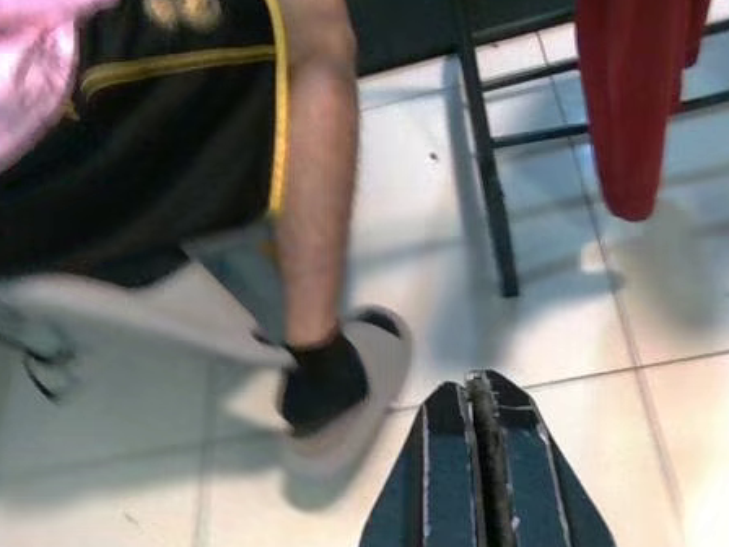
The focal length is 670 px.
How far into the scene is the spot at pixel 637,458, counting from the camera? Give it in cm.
74.2cm, roughly.

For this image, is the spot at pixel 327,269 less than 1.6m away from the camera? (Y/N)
Y

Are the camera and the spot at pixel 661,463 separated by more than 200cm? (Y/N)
N

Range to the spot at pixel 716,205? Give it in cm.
The spot at pixel 716,205 sits about 88.9cm away.

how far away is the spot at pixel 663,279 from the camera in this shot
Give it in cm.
The depth is 85.4cm.

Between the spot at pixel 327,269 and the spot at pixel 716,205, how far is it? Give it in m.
Around 0.557m, point to point.

